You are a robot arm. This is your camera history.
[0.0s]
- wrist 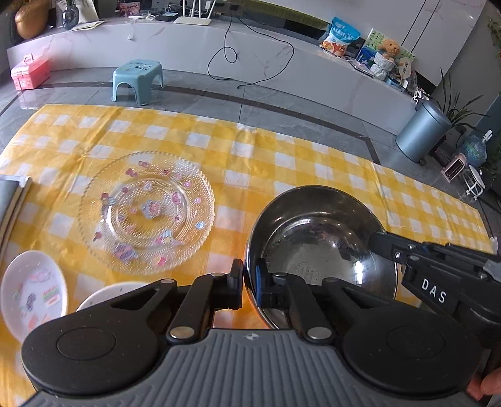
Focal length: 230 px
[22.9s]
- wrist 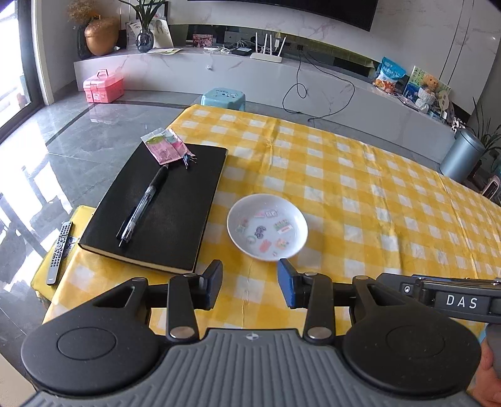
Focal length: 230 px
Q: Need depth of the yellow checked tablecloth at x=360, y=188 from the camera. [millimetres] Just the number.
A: 364
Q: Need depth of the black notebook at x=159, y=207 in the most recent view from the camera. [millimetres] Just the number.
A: 256
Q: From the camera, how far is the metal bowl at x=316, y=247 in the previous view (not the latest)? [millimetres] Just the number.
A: 188
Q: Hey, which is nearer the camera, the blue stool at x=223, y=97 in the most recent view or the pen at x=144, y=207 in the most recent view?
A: pen
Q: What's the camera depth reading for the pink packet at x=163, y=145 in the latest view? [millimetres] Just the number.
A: 322
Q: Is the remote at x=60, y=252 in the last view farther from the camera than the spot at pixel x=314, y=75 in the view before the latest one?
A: Nope
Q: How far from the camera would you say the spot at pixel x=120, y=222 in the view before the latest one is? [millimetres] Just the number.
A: 212
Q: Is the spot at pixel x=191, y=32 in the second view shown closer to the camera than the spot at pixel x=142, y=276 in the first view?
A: Nope
